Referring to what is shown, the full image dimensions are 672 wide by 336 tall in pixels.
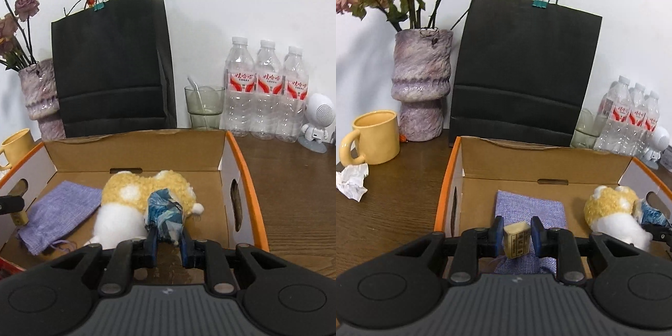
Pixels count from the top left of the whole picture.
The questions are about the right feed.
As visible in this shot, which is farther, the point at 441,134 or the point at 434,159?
the point at 441,134

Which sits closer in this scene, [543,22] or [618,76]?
[543,22]

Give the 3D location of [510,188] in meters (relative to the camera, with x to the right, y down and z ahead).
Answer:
(0.009, 0.032, 0.300)

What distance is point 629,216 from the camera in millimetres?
200

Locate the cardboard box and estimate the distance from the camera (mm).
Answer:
(544, 160), 304 mm

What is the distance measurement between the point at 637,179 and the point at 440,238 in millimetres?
356

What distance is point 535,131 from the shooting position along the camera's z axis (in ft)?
1.257

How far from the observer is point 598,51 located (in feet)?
1.266

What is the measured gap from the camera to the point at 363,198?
231 millimetres

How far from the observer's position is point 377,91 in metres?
0.424

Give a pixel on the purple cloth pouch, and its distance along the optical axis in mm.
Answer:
(529, 209), 243 mm

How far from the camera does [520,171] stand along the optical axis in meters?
0.310

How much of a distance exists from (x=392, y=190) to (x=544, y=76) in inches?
12.80

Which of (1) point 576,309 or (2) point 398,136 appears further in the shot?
(2) point 398,136

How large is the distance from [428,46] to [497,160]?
249mm

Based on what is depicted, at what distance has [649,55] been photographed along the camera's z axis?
36.8 centimetres

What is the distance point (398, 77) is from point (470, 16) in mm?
176

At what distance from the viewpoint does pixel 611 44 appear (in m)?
0.371

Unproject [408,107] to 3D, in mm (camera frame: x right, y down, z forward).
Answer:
(-199, -125, 353)
